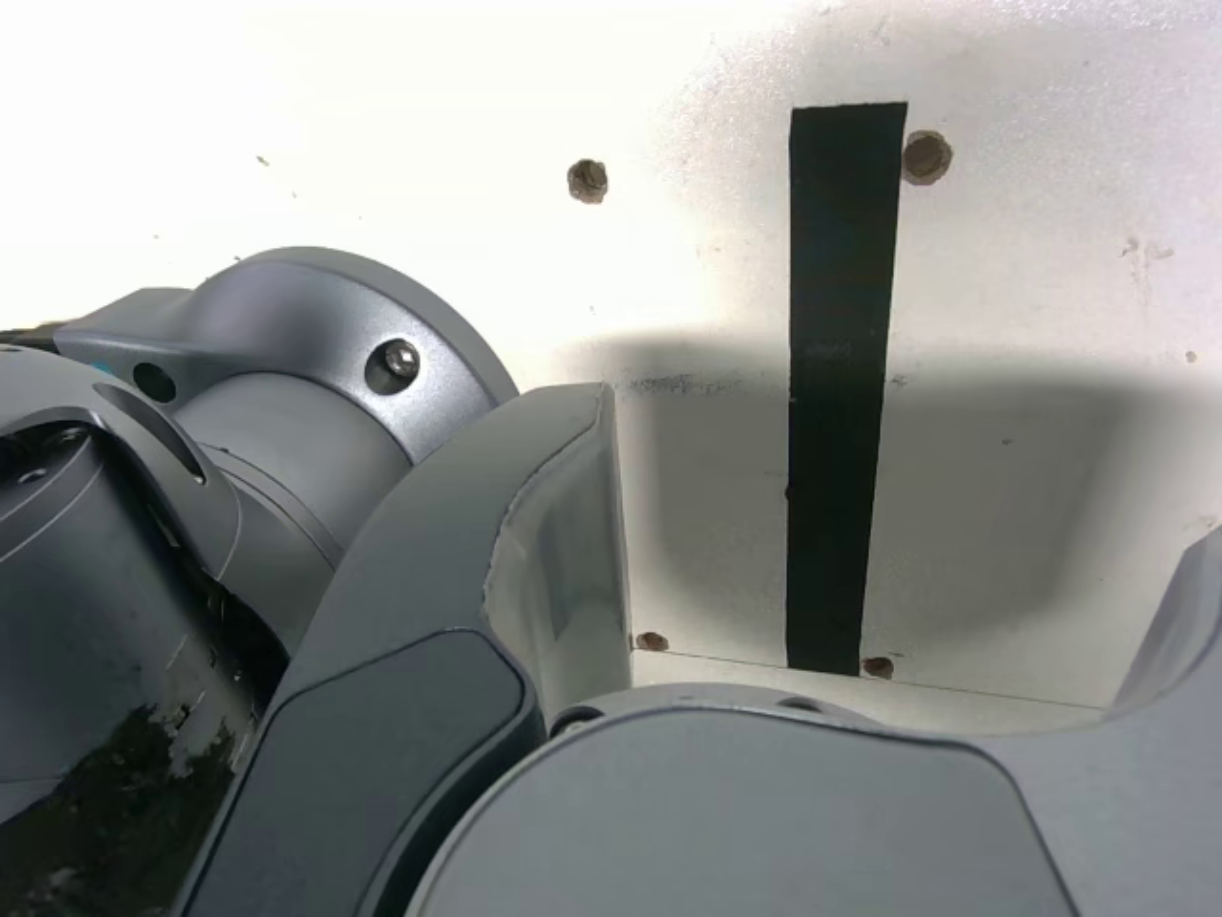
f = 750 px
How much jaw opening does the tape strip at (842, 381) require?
0.020 m.

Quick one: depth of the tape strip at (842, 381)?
0.164 m.

